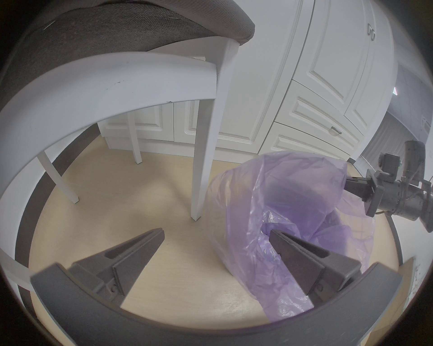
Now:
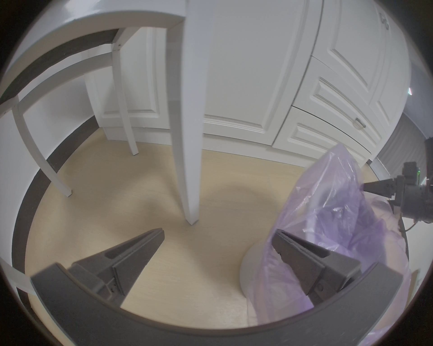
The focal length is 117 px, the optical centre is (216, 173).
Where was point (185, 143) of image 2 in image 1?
[205, 161]
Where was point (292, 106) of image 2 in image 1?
[274, 121]
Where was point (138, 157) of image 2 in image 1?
[141, 165]
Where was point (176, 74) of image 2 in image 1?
[205, 126]
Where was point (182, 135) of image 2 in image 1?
[204, 157]
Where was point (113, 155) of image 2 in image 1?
[117, 164]
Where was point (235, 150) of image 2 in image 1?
[227, 158]
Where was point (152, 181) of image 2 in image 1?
[158, 186]
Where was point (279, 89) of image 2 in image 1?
[263, 108]
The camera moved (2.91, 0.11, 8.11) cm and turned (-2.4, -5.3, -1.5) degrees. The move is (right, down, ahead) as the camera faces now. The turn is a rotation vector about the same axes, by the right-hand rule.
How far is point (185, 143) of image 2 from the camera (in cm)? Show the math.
In image 1: (205, 161)
Lens distortion: small
Without the rotation = (205, 161) rotated by (2.4, 5.3, 1.5) degrees = (216, 156)
Shift in x = 216 - 185 = 31 px
Pixels from centre = 216 - 216 = 0 px
Depth = (focal length * move right - pixels from centre * move ahead) / shift = (117 * 2.91 - 0 * 8.11) / 31 = (340.47 - 0) / 31 = 340.47 / 31 = 11.0 cm
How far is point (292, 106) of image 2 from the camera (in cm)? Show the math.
In image 1: (274, 121)
Lens distortion: too large to triangulate
Estimated depth ≈ 32.2 cm
